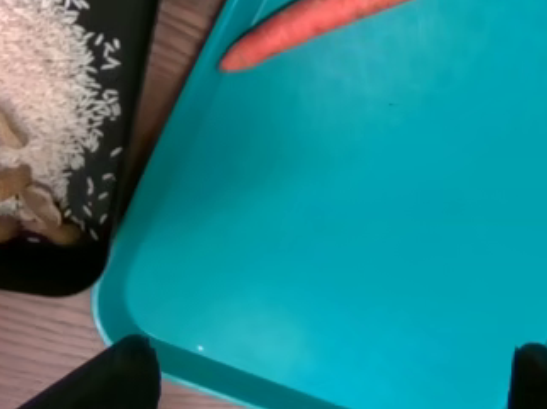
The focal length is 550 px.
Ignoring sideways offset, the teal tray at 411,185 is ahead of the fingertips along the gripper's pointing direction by 22 centimeters.
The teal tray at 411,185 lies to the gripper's right.
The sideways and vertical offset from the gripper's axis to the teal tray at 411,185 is 5 centimeters to the right and 8 centimeters down.
